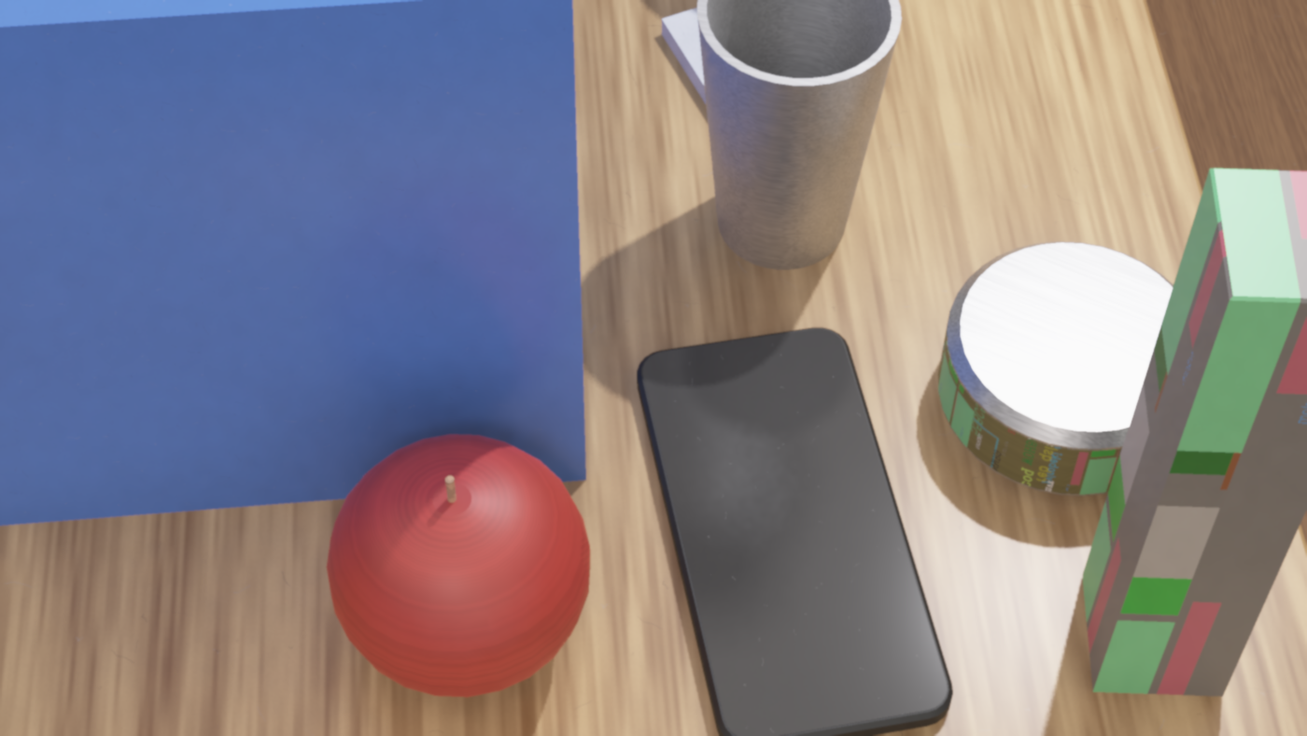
I'd like the distance from the camera to the phone at (790,540).
That's 71.0 cm.
I'd like the distance from the camera to the can at (1050,361).
That's 71.9 cm.
I'd like the distance from the camera to the cup at (789,124).
That's 71.4 cm.
